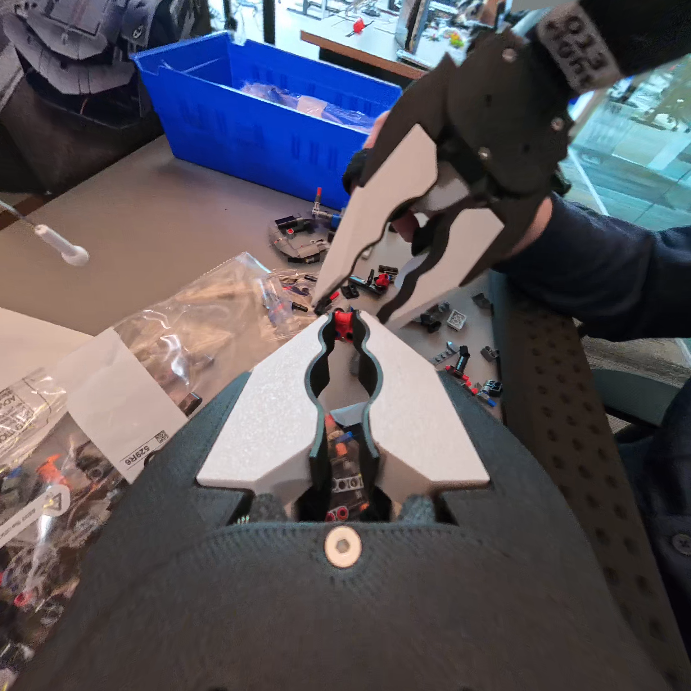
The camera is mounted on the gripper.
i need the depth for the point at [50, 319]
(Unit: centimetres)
23.6 cm
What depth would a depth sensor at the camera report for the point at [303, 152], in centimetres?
34.9 cm
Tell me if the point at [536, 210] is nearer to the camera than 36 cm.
Yes
